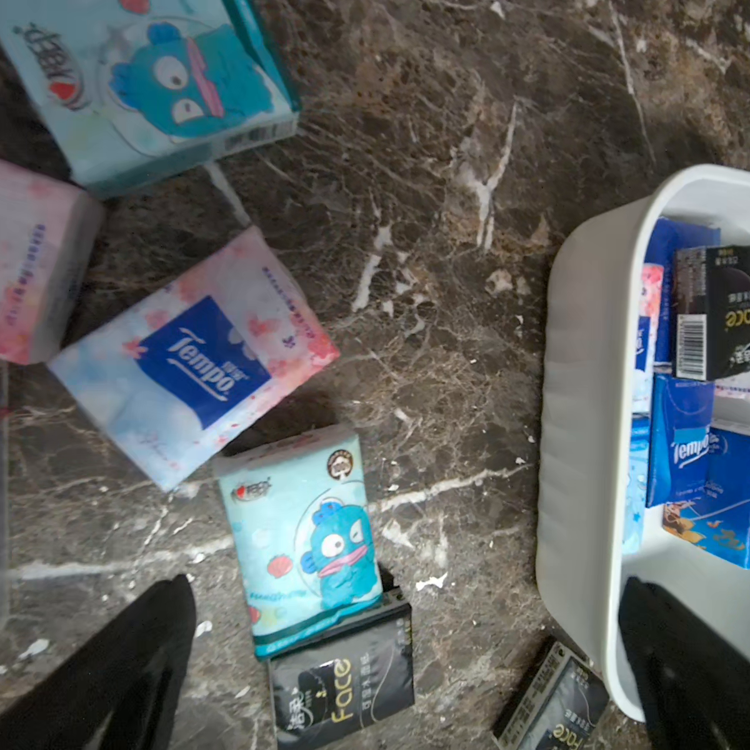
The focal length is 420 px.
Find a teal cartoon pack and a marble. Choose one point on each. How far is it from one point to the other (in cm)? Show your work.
Teal cartoon pack: at (291, 485), depth ≈ 15.4 cm
Marble: at (495, 118), depth ≈ 20.9 cm
Difference across the image ≈ 17.8 cm
Depth difference = 20.9 - 15.4 = 5.5 cm
Distance = √(difference across the image² + depth difference²) = √(17.8² + 5.5²) = 18.6 cm
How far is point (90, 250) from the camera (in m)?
0.14
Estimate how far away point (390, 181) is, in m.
0.19
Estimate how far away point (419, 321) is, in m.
0.20
